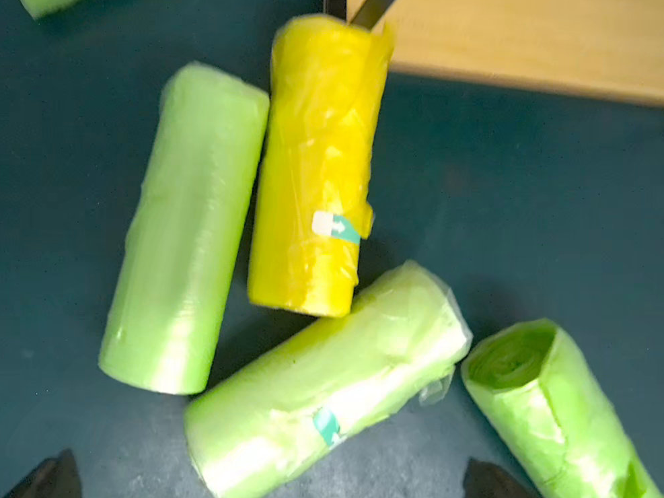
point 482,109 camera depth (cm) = 29.4
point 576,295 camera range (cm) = 30.7
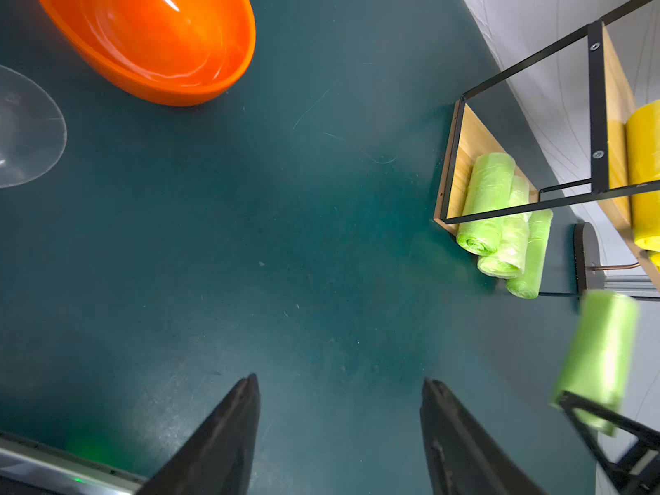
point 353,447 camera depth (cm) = 27.0
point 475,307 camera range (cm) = 39.8
